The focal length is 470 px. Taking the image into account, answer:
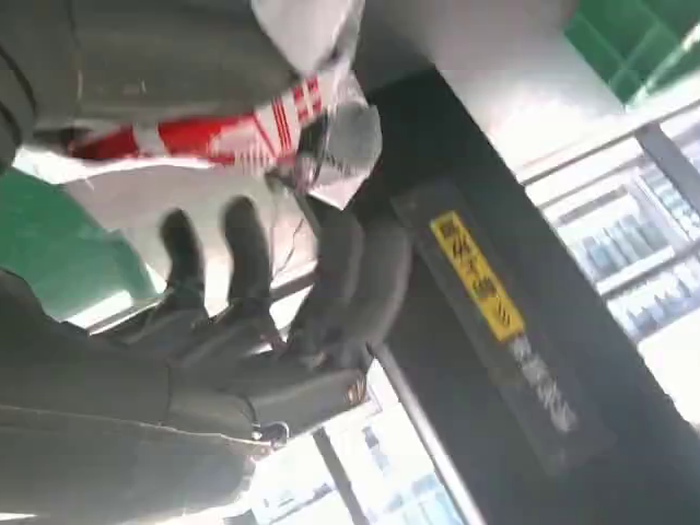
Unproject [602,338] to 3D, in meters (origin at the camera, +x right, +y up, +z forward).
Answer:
(0.163, -0.049, 0.315)

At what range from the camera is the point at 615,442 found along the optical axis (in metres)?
0.292

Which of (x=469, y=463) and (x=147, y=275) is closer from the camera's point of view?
(x=469, y=463)

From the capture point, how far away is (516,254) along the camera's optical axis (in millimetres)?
333

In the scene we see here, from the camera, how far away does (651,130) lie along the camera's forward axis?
355.1 cm

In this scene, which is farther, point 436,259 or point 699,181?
point 699,181

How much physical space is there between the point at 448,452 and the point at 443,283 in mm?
106

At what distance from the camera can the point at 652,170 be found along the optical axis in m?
3.474

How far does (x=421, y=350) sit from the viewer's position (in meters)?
0.306

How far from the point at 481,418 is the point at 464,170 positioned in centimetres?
17.4

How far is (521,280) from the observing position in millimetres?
327

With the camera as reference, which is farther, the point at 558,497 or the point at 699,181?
the point at 699,181

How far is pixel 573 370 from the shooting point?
306 mm

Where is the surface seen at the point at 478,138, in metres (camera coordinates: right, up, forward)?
(0.096, 0.094, 0.364)

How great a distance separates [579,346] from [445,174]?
0.147 m

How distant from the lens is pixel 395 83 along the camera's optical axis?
37.8cm

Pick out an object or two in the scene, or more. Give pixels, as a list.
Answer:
- parcel (208,136)

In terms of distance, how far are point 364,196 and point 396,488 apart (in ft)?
9.089
